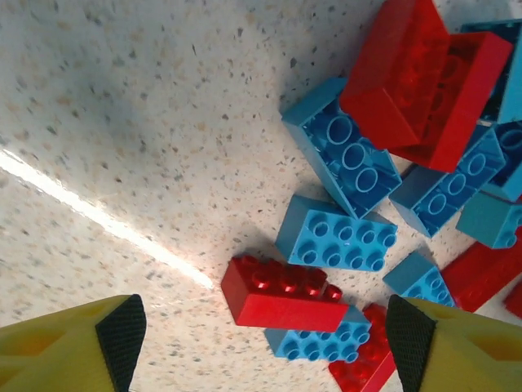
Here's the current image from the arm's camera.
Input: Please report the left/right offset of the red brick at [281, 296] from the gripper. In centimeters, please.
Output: 0.8 cm to the right.
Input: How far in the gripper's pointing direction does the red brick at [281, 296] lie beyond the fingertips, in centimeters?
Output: About 4.9 cm.
